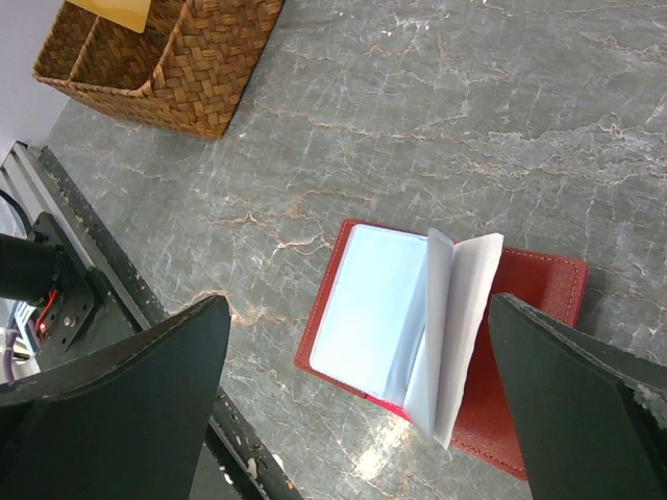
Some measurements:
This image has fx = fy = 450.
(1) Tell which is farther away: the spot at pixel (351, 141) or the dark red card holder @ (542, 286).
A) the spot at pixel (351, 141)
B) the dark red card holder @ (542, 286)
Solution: A) the spot at pixel (351, 141)
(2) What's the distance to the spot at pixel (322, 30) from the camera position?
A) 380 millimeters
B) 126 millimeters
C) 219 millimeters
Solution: A) 380 millimeters
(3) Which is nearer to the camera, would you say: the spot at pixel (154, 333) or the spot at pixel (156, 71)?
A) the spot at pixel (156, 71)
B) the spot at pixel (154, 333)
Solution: B) the spot at pixel (154, 333)
